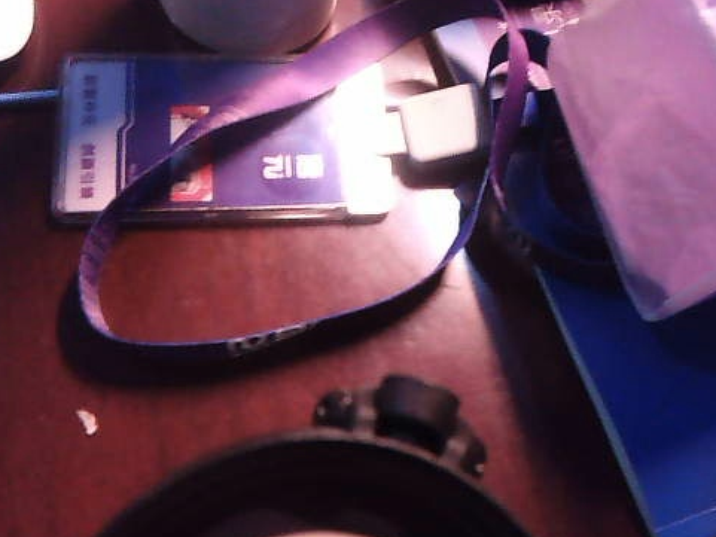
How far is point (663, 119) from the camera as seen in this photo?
169mm

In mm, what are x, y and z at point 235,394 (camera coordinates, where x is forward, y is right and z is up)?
(199, -36, -37)

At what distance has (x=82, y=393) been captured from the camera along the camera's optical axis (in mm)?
195

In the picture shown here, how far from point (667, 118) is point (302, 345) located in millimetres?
119

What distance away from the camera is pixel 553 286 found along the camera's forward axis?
0.706 ft

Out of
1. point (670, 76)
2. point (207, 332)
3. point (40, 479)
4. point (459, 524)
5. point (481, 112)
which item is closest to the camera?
point (459, 524)

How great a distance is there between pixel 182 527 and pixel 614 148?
157mm

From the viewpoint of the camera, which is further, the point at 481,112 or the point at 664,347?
the point at 481,112

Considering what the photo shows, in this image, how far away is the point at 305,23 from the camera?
24.1cm

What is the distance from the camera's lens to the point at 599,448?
200mm

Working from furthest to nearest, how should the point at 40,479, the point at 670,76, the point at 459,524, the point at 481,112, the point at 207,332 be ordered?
the point at 481,112
the point at 207,332
the point at 40,479
the point at 670,76
the point at 459,524

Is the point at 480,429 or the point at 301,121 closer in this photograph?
the point at 480,429

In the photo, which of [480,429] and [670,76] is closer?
[670,76]

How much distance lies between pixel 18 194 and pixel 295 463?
17.6 cm

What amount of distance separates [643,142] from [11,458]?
18.9 centimetres

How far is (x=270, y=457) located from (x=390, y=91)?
189 millimetres

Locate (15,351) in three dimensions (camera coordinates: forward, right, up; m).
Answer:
(0.198, -0.097, -0.024)

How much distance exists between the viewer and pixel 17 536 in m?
0.179

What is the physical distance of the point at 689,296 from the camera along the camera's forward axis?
0.578 ft

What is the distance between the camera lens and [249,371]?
0.202 meters

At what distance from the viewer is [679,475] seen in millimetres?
193

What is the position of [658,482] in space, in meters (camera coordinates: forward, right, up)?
(0.192, 0.088, -0.063)

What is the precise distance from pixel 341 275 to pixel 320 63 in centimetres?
7.6
